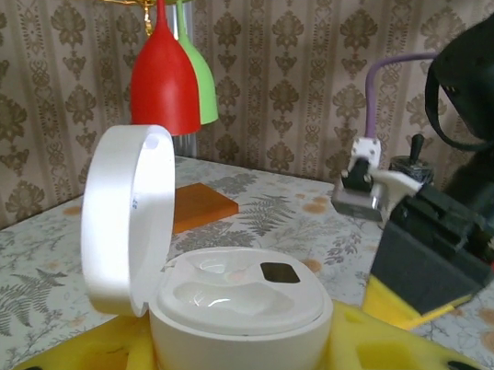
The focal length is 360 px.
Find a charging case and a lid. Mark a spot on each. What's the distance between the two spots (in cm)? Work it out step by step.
Charging case: at (240, 316), depth ≈ 6.4 cm
Lid: at (128, 201), depth ≈ 5.9 cm
Offset across the image ≈ 2.8 cm
Depth offset = 6.4 − 5.9 = 0.5 cm
Straight-line distance = √(offset across the image² + depth offset²) = √(2.8² + 0.5²) = 2.8 cm
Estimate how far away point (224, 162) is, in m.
0.915
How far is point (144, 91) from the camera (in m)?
0.388
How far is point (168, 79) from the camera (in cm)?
38.4
